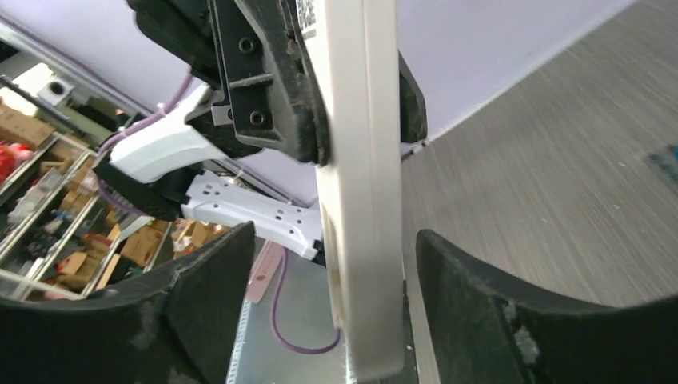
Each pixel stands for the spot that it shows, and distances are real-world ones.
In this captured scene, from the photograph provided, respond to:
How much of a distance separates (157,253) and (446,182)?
3.654 metres

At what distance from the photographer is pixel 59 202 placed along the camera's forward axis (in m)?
3.305

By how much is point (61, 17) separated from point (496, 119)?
76.0cm

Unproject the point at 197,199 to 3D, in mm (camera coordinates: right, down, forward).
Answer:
(-195, 9, 469)

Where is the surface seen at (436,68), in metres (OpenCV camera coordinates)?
(0.179, -0.235, 0.648)

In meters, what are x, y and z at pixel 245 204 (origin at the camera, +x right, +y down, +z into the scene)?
(-0.134, 0.016, 0.483)

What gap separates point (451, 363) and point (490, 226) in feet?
1.394

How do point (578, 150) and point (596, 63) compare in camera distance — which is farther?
point (596, 63)

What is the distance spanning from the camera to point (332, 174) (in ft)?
0.317

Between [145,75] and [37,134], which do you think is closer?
[145,75]

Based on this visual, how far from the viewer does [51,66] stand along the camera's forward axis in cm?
63.1

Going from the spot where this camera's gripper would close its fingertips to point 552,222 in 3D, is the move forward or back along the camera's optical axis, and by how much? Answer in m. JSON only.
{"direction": "forward", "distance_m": 0.269}

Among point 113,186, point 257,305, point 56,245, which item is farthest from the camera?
point 56,245

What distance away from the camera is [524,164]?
1.615 feet

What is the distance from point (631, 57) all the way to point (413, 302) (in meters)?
0.444

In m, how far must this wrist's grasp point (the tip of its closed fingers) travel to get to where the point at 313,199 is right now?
0.746

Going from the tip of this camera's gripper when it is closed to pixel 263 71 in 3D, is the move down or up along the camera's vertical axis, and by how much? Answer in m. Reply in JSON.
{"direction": "up", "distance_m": 0.069}

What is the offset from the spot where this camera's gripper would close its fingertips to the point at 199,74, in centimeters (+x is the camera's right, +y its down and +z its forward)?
(-9.8, -10.1, 9.6)

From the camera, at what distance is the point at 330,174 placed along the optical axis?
98mm

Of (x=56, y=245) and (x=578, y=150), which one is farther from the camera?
(x=56, y=245)

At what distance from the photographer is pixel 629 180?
1.245 ft

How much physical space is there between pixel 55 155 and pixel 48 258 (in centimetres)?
109.1

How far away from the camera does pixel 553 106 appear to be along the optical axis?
19.92 inches

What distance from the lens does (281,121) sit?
0.116 m

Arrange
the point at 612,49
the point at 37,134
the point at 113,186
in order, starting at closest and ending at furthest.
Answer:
1. the point at 113,186
2. the point at 612,49
3. the point at 37,134

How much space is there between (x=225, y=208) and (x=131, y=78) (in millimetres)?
387

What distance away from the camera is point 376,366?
0.118 metres
